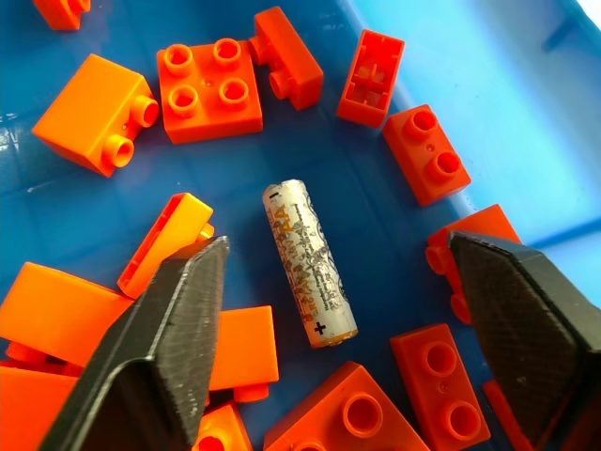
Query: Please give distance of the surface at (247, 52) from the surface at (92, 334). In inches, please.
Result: 3.8 in or so.
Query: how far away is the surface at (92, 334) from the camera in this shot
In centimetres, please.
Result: Its depth is about 8.9 cm.
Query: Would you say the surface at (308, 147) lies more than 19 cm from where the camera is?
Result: no
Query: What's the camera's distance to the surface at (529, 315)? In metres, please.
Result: Depth: 0.067 m.
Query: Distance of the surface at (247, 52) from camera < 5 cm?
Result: no
